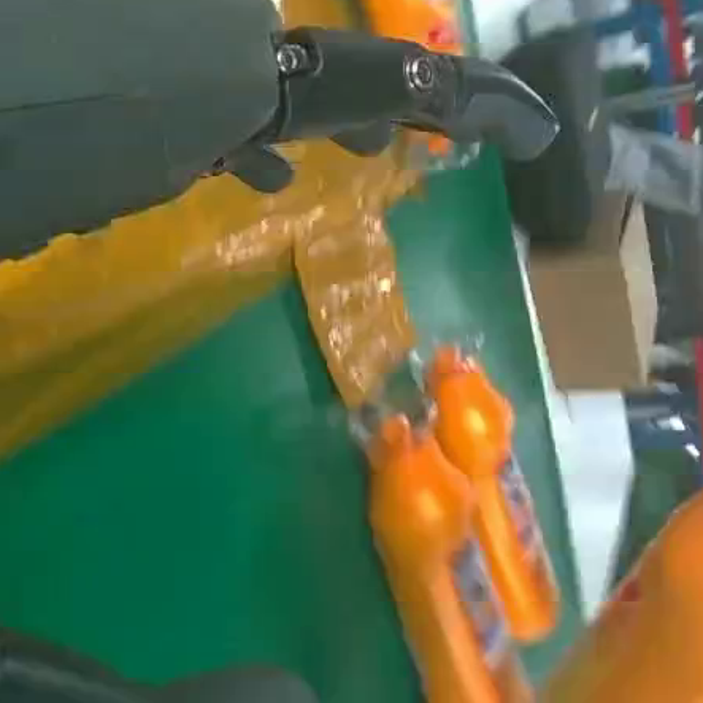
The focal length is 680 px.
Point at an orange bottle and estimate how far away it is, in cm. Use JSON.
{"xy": [472, 405], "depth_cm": 52.7}
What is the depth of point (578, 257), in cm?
83.6
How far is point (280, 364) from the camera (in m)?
0.416
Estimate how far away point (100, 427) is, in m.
0.297
